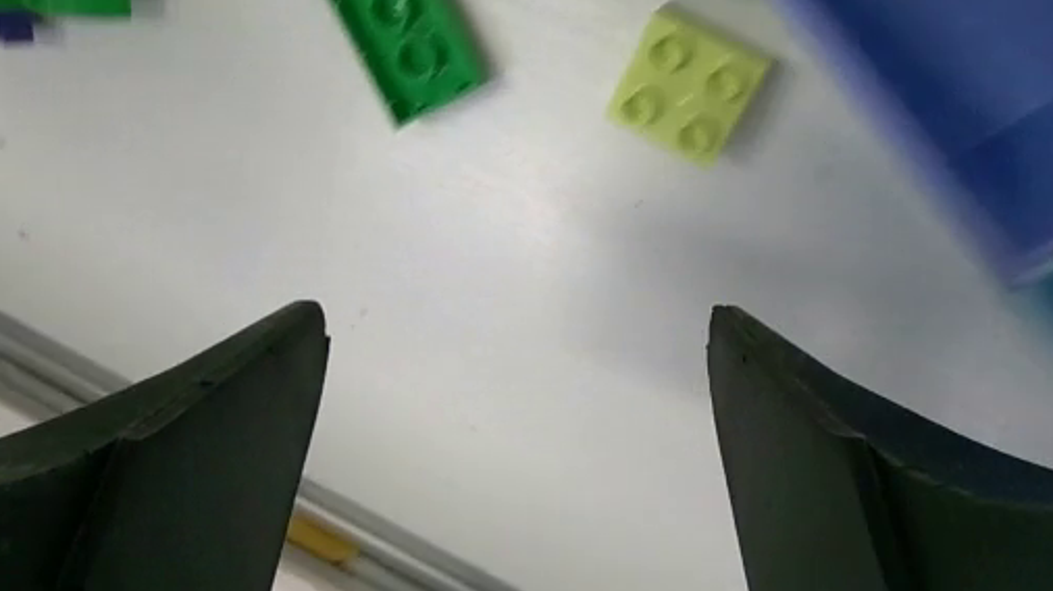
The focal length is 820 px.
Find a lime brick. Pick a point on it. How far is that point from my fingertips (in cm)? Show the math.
Where the fingertips would meet: at (512, 324), depth ≈ 14.9 cm
Lime brick: at (689, 84), depth ≈ 20.7 cm
Forward = object depth − fingertip depth = 20.7 − 14.9 = 5.8 cm
Right of the fingertips ≈ 4.3 cm
Down from the fingertips ≈ -5.3 cm
Straight-line distance = √(forward² + right² + down²) = √(5.8² + 4.3² + (-5.3)²) = 9.0 cm
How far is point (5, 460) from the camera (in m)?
0.077
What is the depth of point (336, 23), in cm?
25.4
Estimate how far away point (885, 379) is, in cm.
23.6
